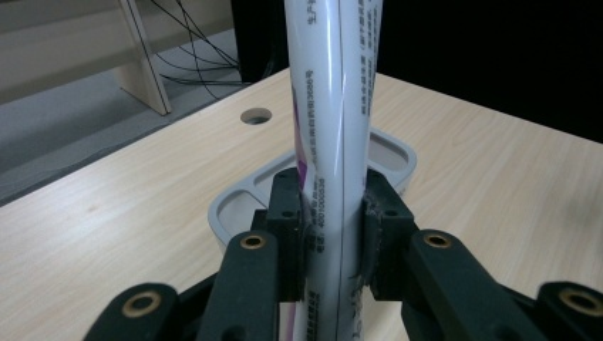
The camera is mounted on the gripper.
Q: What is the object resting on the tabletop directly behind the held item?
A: A grey tray with compartments
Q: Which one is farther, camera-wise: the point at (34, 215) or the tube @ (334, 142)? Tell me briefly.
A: The point at (34, 215), by depth.
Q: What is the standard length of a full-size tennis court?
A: About 23.8 metres
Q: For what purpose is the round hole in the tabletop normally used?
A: Passing cables through the desk
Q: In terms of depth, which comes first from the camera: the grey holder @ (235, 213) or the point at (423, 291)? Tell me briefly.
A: The point at (423, 291) sits closer.
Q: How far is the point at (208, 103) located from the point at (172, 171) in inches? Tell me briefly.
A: Roughly 57.2 in.
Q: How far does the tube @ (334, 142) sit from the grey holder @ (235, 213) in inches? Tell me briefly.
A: Approximately 5.4 in.
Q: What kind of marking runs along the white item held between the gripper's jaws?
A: Printed Chinese characters
